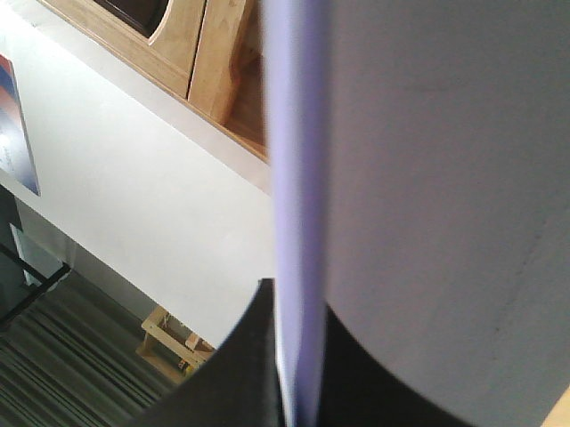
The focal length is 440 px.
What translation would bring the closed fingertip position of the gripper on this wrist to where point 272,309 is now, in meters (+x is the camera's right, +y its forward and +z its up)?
(-0.004, -0.023, 0.006)

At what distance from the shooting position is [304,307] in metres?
0.097

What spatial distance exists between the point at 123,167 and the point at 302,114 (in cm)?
104.3

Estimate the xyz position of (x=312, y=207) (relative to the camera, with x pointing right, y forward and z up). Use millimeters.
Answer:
(6, 109, -2)

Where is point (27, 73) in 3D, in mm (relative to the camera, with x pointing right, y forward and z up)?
(-608, 1036, 295)

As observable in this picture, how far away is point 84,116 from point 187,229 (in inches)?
14.37

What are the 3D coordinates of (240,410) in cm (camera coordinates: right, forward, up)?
(-0.7, 6.1, -2.9)

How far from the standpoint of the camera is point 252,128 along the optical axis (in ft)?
2.616

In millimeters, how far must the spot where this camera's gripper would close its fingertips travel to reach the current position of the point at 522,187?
404

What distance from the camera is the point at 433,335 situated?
531mm

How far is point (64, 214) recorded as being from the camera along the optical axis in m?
1.507

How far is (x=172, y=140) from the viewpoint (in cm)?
92.1

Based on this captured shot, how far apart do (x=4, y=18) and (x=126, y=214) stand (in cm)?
55.8

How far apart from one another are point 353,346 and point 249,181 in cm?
80.5

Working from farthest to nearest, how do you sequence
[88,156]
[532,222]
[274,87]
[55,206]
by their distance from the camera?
[55,206], [88,156], [532,222], [274,87]

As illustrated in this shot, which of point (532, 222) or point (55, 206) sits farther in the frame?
point (55, 206)

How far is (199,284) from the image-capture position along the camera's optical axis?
4.359 feet

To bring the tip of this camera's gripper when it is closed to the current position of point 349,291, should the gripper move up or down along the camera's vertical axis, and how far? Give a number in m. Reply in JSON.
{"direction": "down", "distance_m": 0.078}

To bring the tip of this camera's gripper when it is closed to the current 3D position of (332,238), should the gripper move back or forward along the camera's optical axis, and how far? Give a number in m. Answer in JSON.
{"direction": "forward", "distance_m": 0.394}

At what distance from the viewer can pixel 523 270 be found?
0.467 m

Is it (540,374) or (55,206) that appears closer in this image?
(540,374)

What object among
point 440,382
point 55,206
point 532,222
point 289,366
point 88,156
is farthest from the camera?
point 55,206

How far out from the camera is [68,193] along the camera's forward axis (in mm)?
1376

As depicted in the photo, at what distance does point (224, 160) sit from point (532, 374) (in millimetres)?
618

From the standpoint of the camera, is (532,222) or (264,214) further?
(264,214)

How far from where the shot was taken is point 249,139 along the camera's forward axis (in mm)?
819

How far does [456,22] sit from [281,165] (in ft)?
1.221
